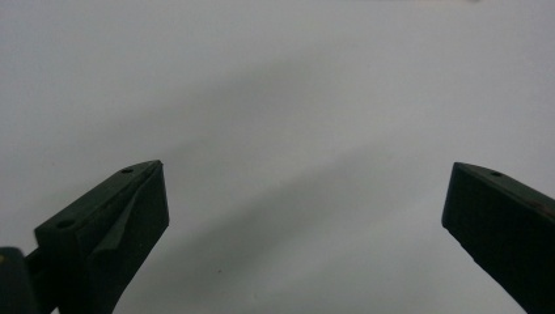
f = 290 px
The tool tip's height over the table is 34 mm.
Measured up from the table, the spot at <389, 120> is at 0 mm.
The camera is 144 mm above the table.
